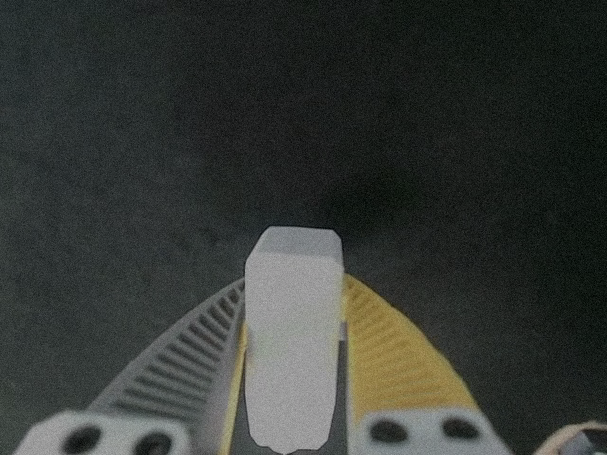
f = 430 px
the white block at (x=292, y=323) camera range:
0.107 m
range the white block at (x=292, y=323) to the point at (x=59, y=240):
0.091 m
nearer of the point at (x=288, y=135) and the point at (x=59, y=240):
the point at (x=288, y=135)
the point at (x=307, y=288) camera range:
0.103 m
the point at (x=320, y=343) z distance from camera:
0.108 m
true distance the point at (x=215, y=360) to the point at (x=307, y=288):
0.027 m
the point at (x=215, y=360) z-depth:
0.093 m
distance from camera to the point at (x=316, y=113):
0.123 m
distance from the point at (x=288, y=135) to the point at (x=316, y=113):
0.010 m
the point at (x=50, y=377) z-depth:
0.168 m
